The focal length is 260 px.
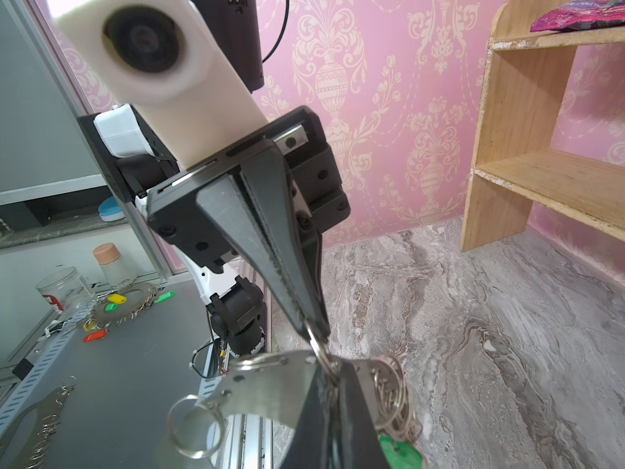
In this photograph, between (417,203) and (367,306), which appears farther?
(417,203)

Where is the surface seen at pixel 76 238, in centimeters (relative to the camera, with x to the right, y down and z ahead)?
(-64.3, 1.0, 78.2)

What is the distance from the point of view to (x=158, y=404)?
488 mm

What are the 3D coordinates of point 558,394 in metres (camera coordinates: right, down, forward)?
(0.370, 0.225, 0.369)

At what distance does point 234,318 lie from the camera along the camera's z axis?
0.451 metres

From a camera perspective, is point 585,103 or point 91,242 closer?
point 585,103

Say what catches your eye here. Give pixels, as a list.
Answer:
- hoop (269, 386)

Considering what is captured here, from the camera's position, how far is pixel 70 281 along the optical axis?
2.451ft

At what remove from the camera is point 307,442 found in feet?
0.210

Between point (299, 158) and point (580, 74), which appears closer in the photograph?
point (299, 158)

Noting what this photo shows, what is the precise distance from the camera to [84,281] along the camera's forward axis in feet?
2.560

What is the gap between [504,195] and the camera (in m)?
0.593

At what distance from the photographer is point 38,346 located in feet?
2.171

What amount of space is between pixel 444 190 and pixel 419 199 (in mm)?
85

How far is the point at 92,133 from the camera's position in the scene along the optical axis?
1.205 feet

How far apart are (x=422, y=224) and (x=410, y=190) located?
0.130m

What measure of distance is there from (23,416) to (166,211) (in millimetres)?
671

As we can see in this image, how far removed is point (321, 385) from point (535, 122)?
69.7 centimetres
